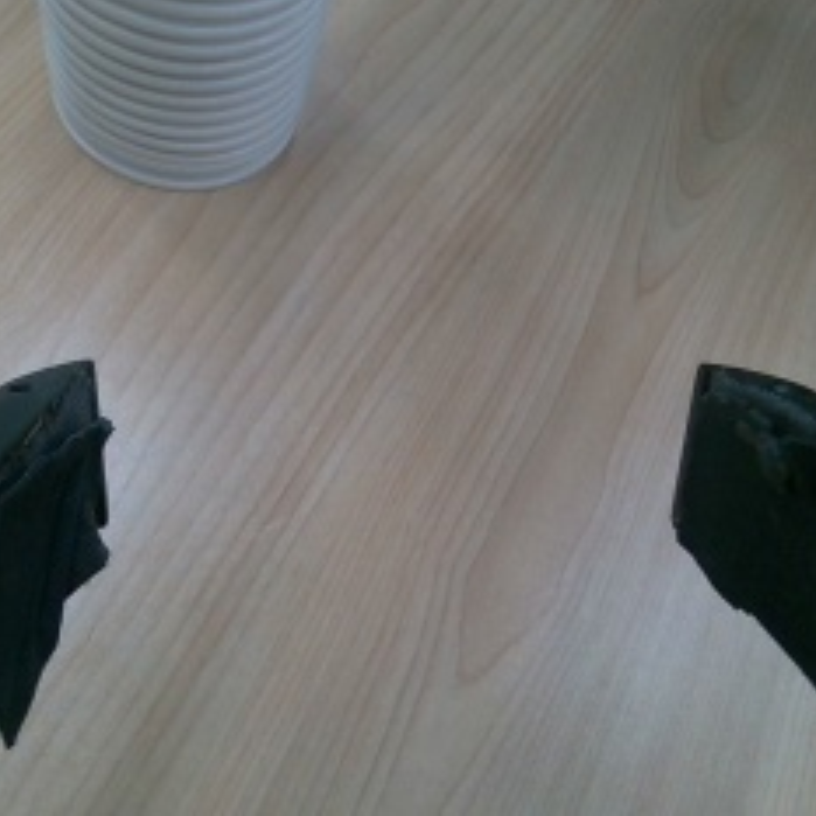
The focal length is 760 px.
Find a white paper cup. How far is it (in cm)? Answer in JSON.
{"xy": [183, 54], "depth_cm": 17.0}
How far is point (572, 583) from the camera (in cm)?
19.1
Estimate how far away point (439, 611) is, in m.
0.182
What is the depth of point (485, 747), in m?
0.172
